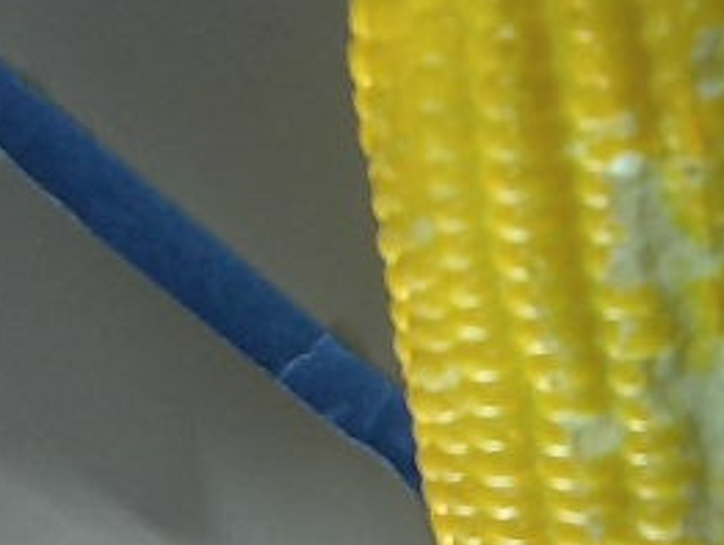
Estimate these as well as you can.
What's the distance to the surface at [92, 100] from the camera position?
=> 6.7 in
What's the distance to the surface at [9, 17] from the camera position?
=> 6.6 in
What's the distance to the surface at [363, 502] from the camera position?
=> 7.3 in
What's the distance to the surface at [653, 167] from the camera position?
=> 4.9 in
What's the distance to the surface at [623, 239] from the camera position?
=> 5.0 in
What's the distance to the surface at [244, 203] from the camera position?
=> 6.8 in
